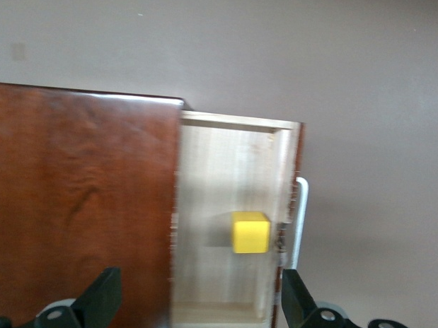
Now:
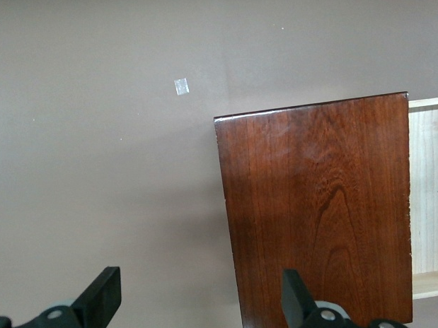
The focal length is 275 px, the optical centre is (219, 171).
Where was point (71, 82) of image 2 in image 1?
out of view
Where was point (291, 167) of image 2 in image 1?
[39, 155]
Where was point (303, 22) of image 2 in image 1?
[164, 13]
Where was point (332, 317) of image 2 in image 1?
on the gripper
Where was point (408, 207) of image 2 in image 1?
[170, 227]
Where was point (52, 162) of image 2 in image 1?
out of view
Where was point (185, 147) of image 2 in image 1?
hidden
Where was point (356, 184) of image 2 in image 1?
[115, 189]
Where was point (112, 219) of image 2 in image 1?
out of view
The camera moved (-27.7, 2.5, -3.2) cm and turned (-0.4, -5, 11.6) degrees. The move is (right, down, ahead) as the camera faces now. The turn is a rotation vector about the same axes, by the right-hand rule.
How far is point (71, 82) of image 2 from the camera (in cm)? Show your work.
Same point in image 1: out of view, so can't triangulate
Estimated depth ≈ 54.8 cm
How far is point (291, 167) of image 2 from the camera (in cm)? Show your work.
Same point in image 1: (39, 155)
Lens distortion: small
Without the rotation = (39, 155) rotated by (0.4, 5, -11.6) degrees = (72, 186)
Parallax in x = 72 − 291 = -219 px
Pixels from centre = 72 − 219 = -147 px
Depth = (focal length × move right − pixels from centre × move ahead) ÷ parallax = (275 × (-27.7) − (-147) × (-3.2)) ÷ (-219) = (-7617.5 − 470.4) ÷ (-219) = -8087.9 ÷ (-219) = 36.9 cm
